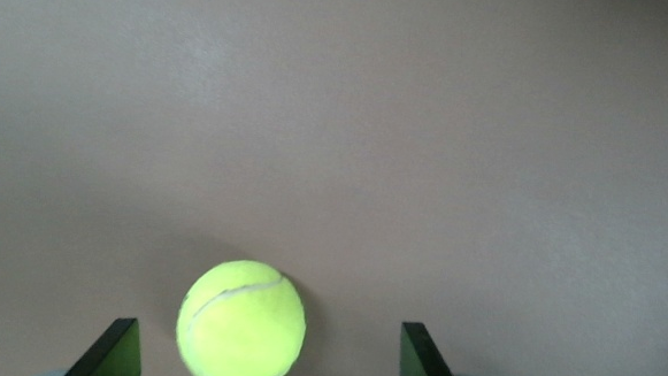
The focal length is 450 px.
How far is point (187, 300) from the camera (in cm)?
22.8
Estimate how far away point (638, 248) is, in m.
0.26
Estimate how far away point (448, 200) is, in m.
0.27
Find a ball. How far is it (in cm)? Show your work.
Location: (240, 327)
Edges: (176, 327), (306, 327)
Apparent span = 306 - 176 = 130 px
Actual span ≈ 6.7 cm
Distance from the camera = focal length * actual span / apparent span = 450 * 6.7 / 130 = 23.2 cm
